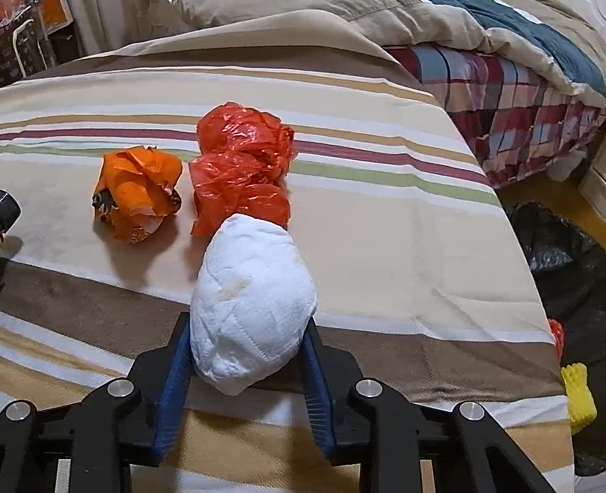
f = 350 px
(1) Please determine how far apart the point at 285,222 and the point at 142,444 are. Report lengths in centimetres. Just the number.
Solution: 11.4
(2) am i right that the point at 74,18 is further from camera than the point at 386,208
Solution: Yes.
(3) Which is closer to the camera if you compare the point at 277,471 and the point at 142,444?
Solution: point at 142,444
(4) How far off is the point at 285,222 from whoever took this picture? Report lengths in centimetres. Just the number.
Solution: 15.6
(5) Estimate the camera's range to the point at 109,89. Report lengths in centimetres. Just the number.
Solution: 25.5
